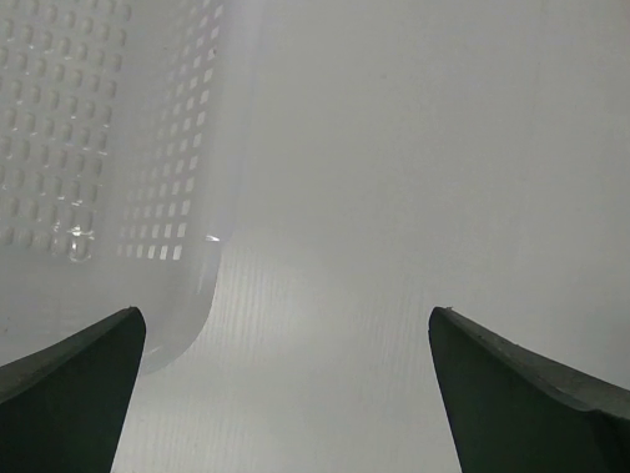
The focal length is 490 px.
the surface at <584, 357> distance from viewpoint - 49.3 cm
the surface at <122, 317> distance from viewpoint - 13.2 cm
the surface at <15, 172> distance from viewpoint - 26.0 cm
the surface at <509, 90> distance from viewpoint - 45.9 cm
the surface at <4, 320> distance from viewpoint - 25.6 cm
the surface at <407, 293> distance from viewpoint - 39.0 cm
